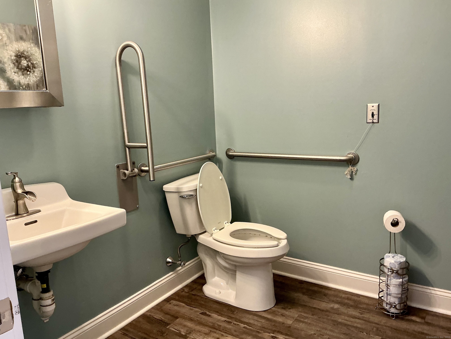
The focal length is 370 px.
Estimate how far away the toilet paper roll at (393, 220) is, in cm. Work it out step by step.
Endpoints: (393, 210), (393, 232)
True size ≈ 13.0 cm
Size in the image = 232 − 210 = 22 px
Distance = focal length × true size ÷ size in the image = 370 × 13.0 ÷ 22 = 218.6 cm
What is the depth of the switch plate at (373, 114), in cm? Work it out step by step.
Endpoints: (373, 103), (372, 122)
True size ≈ 11.5 cm
Size in the image = √((373 − 372)² + (122 − 103)²) = 19 px
Distance = focal length × true size ÷ size in the image = 370 × 11.5 ÷ 19 = 223.9 cm
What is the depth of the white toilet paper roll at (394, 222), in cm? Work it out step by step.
Endpoints: (394, 210), (394, 232)
True size ≈ 12.9 cm
Size in the image = 232 − 210 = 22 px
Distance = focal length × true size ÷ size in the image = 370 × 12.9 ÷ 22 = 217.0 cm
